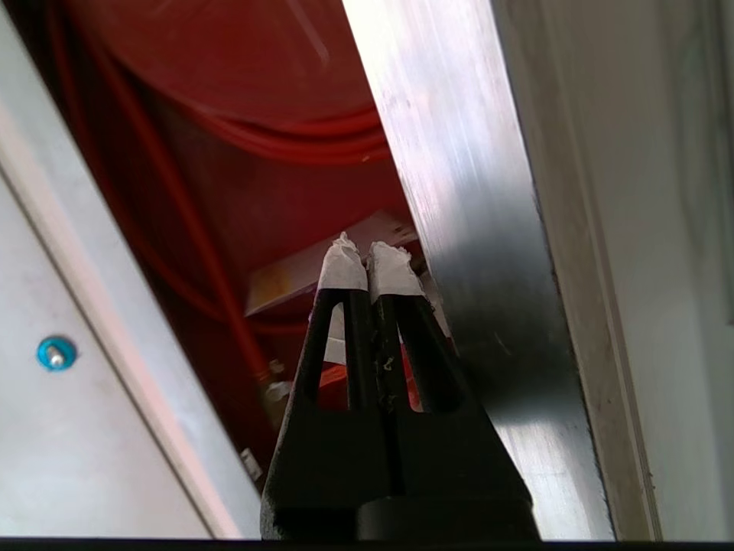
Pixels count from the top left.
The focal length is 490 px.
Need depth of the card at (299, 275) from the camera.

roughly 52.4 centimetres

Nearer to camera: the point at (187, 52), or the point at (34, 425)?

the point at (187, 52)

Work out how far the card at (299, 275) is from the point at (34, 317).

roughly 38.5 centimetres

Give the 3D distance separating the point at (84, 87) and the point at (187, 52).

roughly 11.0 centimetres

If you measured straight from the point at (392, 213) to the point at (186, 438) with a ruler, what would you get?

roughly 35.6 centimetres

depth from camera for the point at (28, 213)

roughly 58.5 centimetres

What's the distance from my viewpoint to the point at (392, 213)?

roughly 63.2 centimetres

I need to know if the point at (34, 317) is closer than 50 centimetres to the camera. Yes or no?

no

